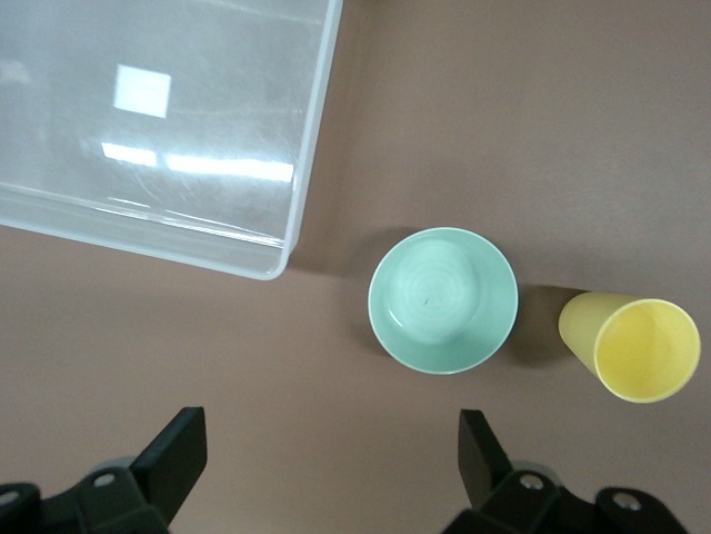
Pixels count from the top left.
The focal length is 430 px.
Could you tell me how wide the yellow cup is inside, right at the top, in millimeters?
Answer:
71
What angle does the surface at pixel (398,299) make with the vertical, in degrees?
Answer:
87
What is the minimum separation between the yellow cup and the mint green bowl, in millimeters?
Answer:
48
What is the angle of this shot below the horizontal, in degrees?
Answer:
83
